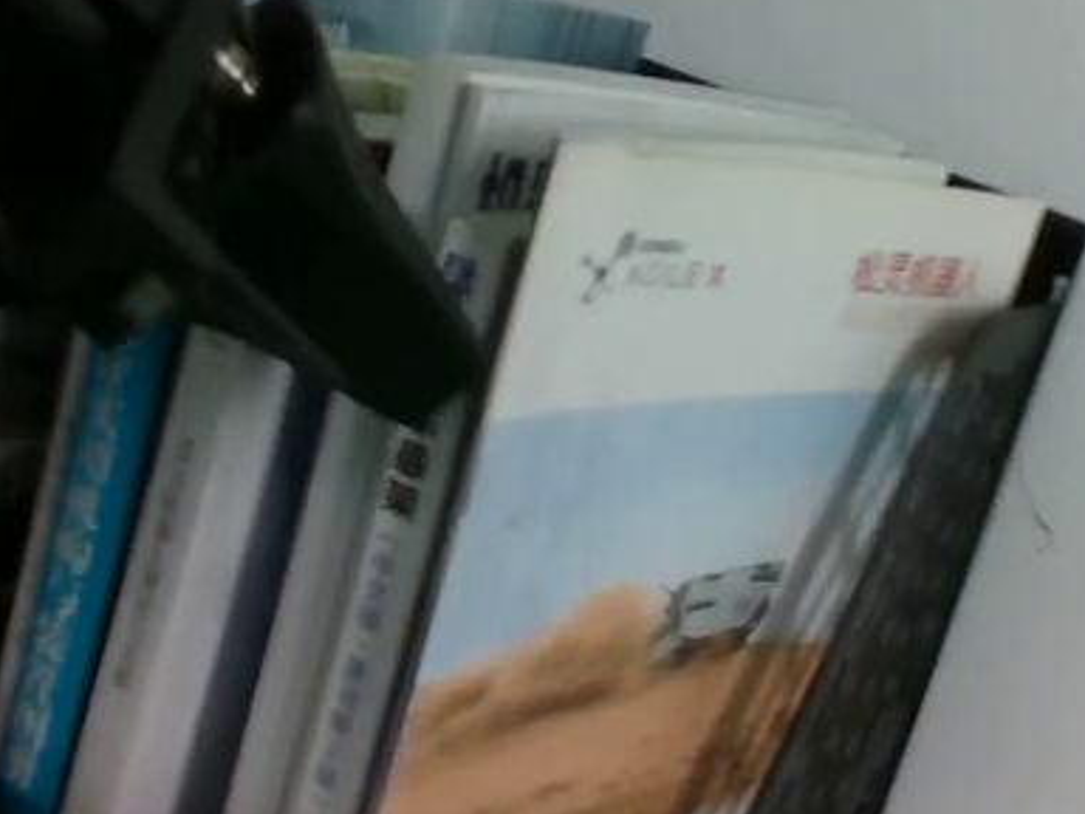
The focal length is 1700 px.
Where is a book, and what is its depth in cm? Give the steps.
Pixel: (218, 510)
Endpoints: (116, 613), (261, 651)
Apparent size = √((261 − 116)² + (651 − 613)²) = 150 px
Actual size ≈ 3.4 cm
Depth = focal length × actual size ÷ apparent size = 1700 × 3.4 ÷ 150 = 38.5 cm
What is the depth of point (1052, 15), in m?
0.532
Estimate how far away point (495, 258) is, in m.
0.350
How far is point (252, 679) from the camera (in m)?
0.403
